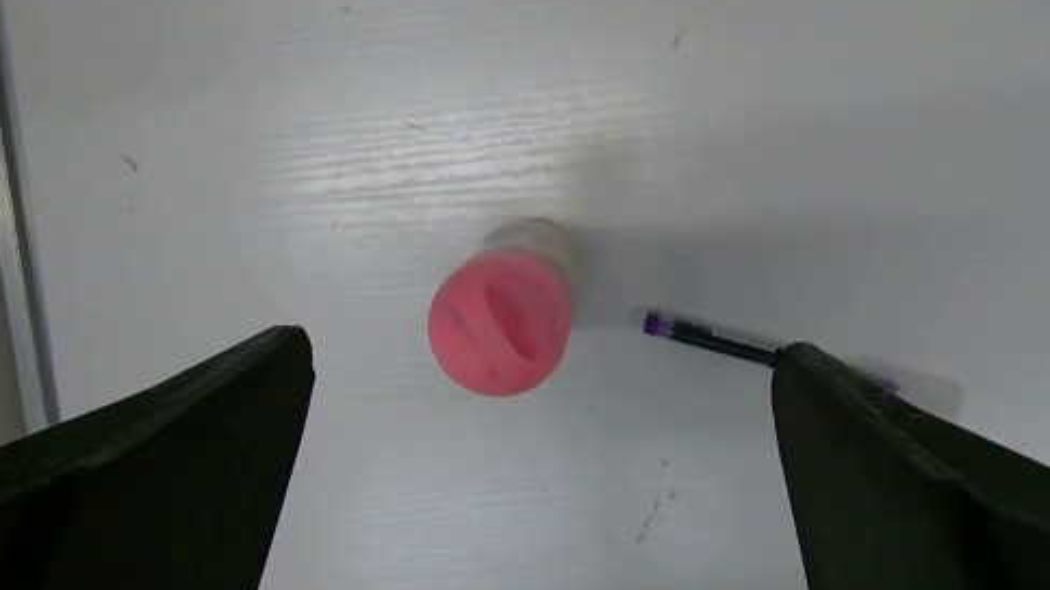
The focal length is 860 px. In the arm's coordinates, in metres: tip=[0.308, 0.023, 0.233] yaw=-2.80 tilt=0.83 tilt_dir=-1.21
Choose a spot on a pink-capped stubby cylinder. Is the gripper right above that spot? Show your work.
Pink-capped stubby cylinder: pixel (500, 319)
Where the gripper would land: (559, 293)
Error right in the image ≈ -0.016 m
Error up in the image ≈ -0.007 m
Image right, in the arm's axes = (cos(yaw), sin(yaw)) = (cos(-2.80), sin(-2.80)) = (-0.942, -0.335)
Image up, in the arm's axes = (-sin(yaw), cos(yaw)) = (0.335, -0.942)
Move = error right × image right + error up × image up = -0.016 × (-0.942, -0.335) + (-0.007) × (0.335, -0.942) = (0.013, 0.012) m
Goal = tip + move = (0.308, 0.023) + (0.013, 0.012) = (0.321, 0.035) m
Length of the move = √(0.013² + 0.012²) = 0.018 m
Lined up (within 0.02 m)? 0.018 < 0.02, so yes
